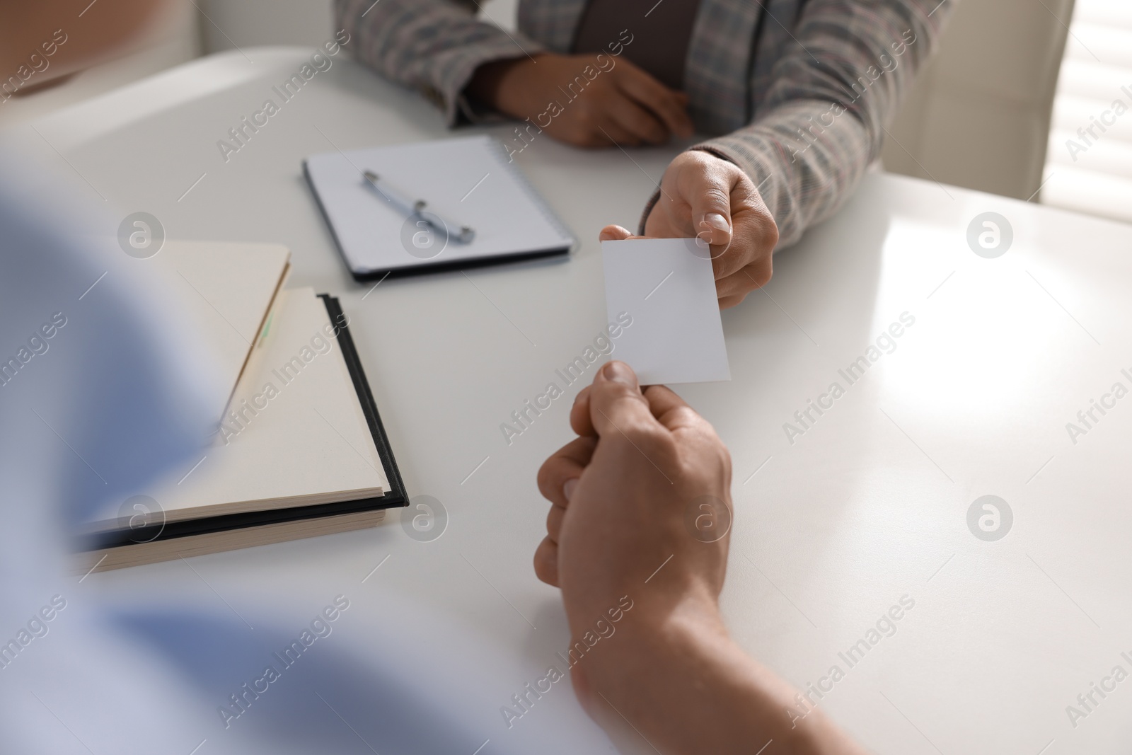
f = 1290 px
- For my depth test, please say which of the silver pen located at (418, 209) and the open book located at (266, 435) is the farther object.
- the silver pen
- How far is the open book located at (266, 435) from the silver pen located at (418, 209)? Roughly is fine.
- 309 millimetres
